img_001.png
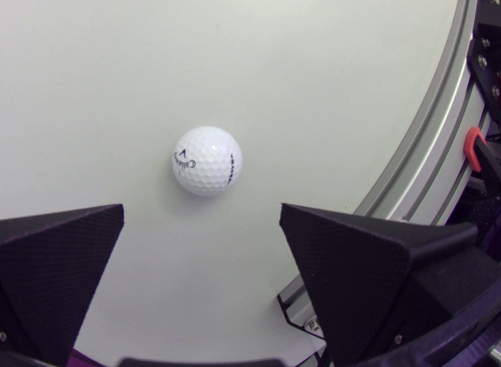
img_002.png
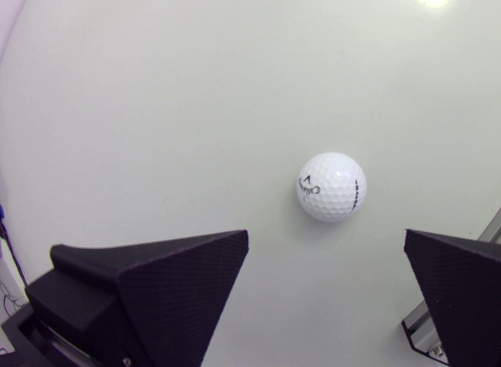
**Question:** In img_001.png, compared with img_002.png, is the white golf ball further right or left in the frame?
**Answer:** Left.

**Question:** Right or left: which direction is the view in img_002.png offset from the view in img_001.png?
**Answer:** Left.

